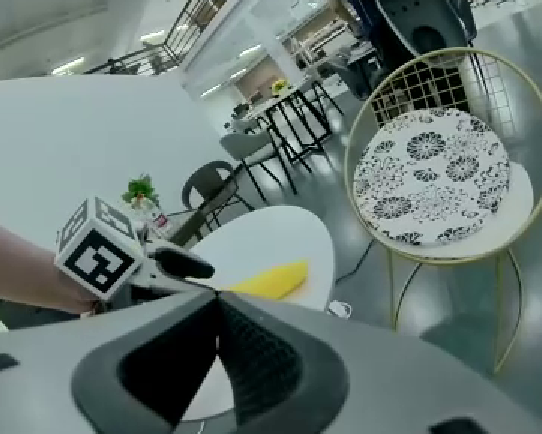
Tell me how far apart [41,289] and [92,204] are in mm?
121

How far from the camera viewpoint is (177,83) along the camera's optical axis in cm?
328.1

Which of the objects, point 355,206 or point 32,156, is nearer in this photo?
point 355,206

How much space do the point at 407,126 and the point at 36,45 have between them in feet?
22.71

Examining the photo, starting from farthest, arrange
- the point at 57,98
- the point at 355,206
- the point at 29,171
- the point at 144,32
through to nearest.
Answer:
the point at 144,32 > the point at 57,98 > the point at 29,171 > the point at 355,206

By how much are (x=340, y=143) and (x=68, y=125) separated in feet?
10.83

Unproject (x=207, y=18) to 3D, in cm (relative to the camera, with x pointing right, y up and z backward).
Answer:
(-122.4, 443.3, -382.1)

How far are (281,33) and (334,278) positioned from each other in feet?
16.25

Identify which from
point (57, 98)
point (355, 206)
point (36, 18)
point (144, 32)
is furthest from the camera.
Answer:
point (144, 32)

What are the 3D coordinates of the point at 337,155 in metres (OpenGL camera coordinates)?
(0.692, 0.616, -2.298)

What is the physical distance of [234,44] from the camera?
157.72 inches

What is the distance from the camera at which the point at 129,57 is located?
156.63 inches

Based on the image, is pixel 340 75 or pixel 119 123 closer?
pixel 340 75

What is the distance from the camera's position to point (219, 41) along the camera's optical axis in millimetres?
3880

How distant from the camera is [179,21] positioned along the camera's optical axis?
13.267 ft

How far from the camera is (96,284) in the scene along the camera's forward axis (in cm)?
17.4

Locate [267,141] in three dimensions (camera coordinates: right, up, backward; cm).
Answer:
(-1.3, 64.0, -188.9)

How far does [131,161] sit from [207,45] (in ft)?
11.41

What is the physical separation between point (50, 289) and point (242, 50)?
547.6 cm

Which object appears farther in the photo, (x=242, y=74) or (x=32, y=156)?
(x=242, y=74)

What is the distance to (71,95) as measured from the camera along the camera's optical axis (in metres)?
1.99

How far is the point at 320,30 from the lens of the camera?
3.48 m

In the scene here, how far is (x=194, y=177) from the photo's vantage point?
2.06 meters
